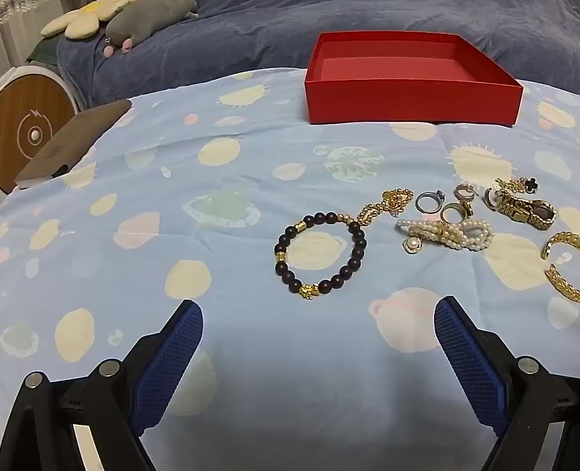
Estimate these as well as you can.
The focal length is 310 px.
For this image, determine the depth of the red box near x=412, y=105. 27.5 centimetres.
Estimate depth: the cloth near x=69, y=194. 30.7 centimetres.
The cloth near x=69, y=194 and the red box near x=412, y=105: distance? 40.7 centimetres.
